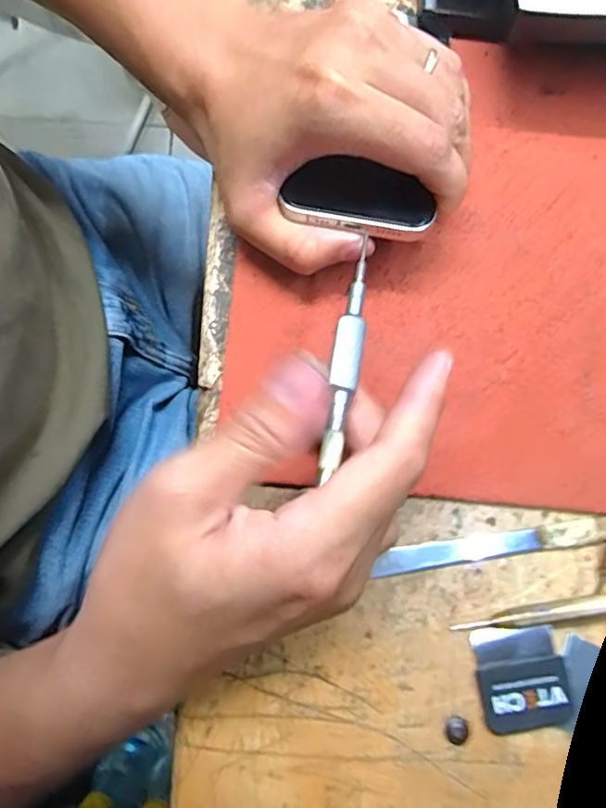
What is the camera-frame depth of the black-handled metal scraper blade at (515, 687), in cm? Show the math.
Opposite edges: (515, 629), (532, 730)
True span parallel to the image plane: about 4.4 cm
Apparent span = sqrt((532 - 515)^2 + (730 - 629)^2) = 102 px
Focal length: about 560 px
Depth = focal length * true span / apparent span = 560 * 4.4 / 102 = 24.2 cm
